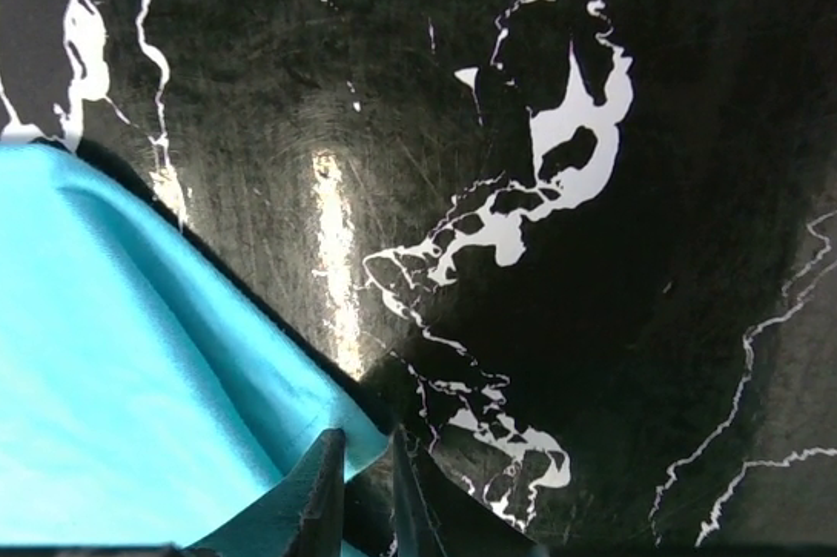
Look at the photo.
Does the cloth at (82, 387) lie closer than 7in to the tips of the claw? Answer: yep
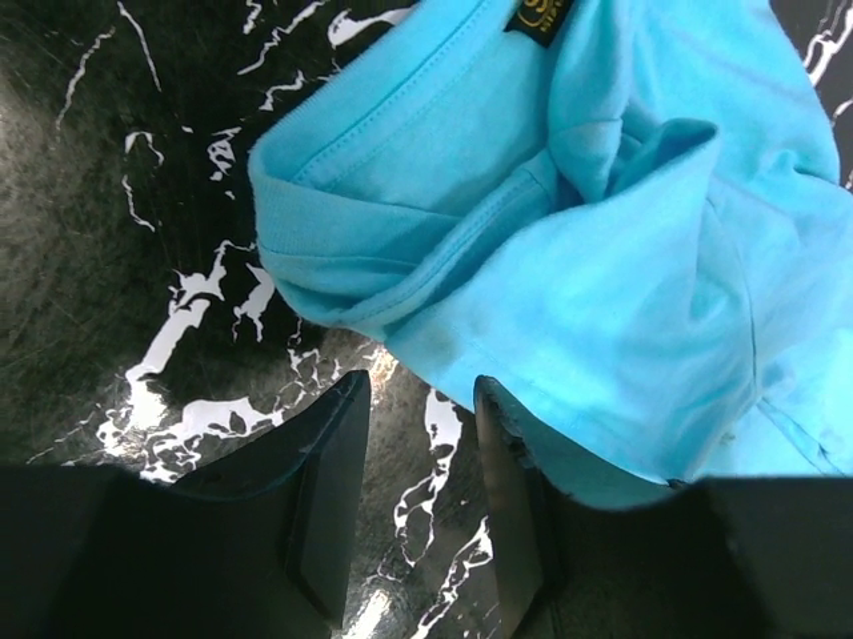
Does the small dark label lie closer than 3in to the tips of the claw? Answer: nope
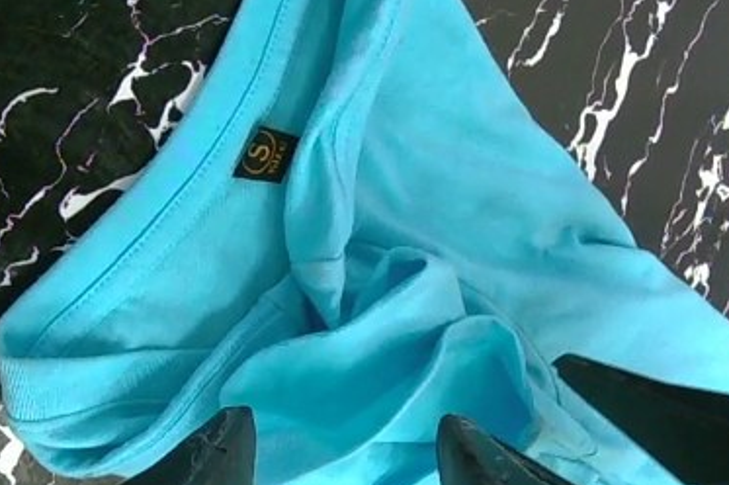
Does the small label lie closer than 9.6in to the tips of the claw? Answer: yep
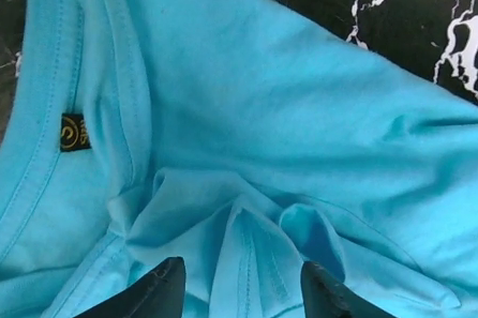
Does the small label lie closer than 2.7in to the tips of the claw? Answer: nope
